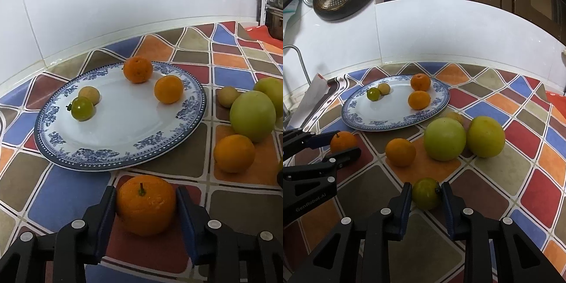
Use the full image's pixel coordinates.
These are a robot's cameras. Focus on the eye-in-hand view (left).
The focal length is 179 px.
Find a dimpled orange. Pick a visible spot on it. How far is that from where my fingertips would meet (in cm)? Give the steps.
Where the fingertips would meet: pixel (145, 192), depth ≈ 13.1 cm
Dimpled orange: pixel (146, 204), depth ≈ 9.8 cm
Forward = object depth - fingertip depth = 9.8 - 13.1 = -3.3 cm
Right of the fingertips ≈ 0.1 cm
Down from the fingertips ≈ -0.1 cm
Total distance = √(forward² + right² + down²) = √((-3.3)² + 0.1² + (-0.1)²) = 3.3 cm
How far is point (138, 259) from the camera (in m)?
0.105
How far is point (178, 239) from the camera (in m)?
0.111
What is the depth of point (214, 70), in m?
0.265
